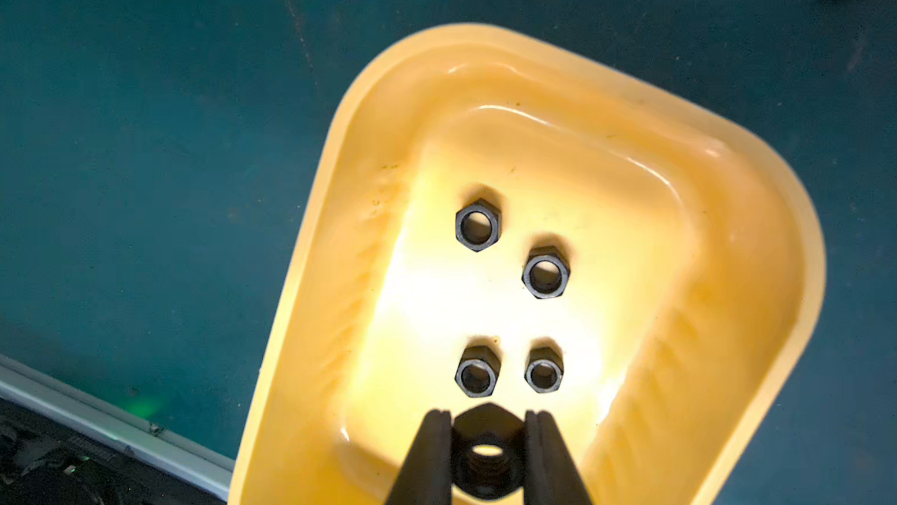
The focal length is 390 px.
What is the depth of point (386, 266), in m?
0.21
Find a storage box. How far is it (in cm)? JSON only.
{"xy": [321, 247], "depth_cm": 15.0}
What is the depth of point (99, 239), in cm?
23.9
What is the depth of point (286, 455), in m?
0.19
